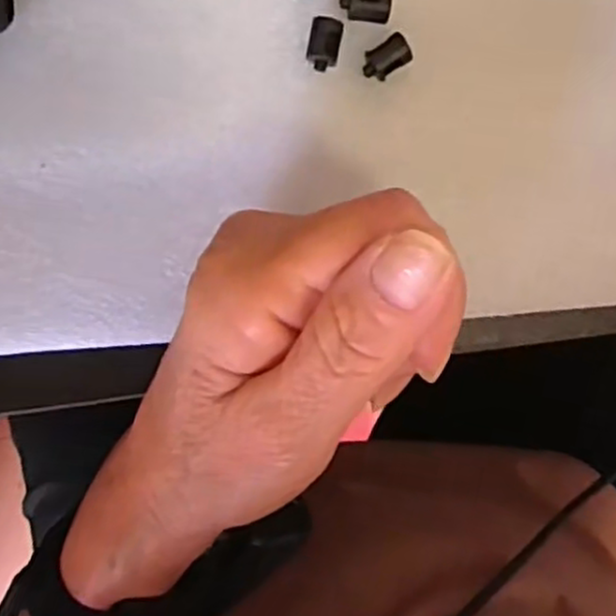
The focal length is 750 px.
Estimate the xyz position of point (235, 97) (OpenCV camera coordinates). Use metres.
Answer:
(-0.022, -0.064, 0.234)

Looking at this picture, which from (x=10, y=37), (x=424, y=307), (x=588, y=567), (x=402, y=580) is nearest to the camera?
(x=424, y=307)

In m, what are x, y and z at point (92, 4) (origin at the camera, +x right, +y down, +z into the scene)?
(-0.064, -0.090, 0.228)

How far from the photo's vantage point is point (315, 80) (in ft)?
0.76

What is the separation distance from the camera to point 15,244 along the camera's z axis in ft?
0.78

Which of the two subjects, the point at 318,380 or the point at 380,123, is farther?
the point at 380,123

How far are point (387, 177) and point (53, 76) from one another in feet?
0.35

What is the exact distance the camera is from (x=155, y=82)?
0.23 meters

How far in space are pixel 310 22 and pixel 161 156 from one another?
60mm

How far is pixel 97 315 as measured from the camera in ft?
0.78

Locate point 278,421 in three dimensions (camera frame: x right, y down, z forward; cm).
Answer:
(-0.7, 2.5, 16.7)

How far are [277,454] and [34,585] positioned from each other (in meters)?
0.10

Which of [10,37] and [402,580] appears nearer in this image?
[10,37]

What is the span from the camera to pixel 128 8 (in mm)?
229

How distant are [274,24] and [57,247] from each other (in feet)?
0.31

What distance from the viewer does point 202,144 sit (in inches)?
9.27

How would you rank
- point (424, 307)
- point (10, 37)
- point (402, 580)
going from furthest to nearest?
point (402, 580) → point (10, 37) → point (424, 307)

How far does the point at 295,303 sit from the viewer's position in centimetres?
16.6

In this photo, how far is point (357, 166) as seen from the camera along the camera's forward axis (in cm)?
23.9

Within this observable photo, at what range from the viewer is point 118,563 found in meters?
0.21

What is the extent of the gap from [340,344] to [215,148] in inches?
4.00

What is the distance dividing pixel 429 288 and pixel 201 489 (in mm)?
81

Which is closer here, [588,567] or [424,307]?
[424,307]
